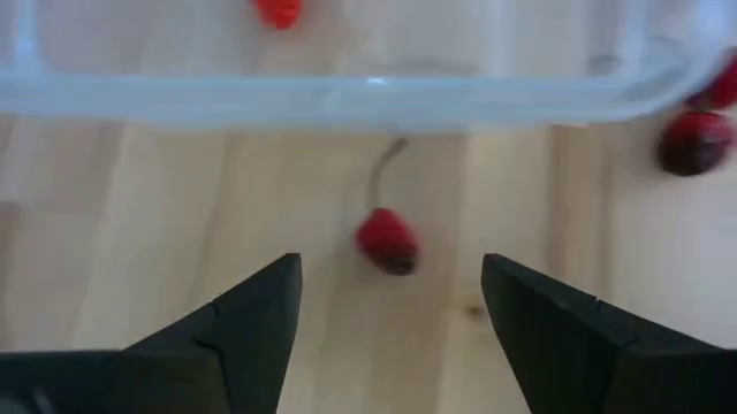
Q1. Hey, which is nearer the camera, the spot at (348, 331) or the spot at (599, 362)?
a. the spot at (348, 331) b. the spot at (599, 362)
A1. b

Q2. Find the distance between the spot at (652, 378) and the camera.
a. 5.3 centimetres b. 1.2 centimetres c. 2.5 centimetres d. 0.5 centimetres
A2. a

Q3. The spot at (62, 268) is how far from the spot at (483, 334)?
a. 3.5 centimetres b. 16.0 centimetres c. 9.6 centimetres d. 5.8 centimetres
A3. b

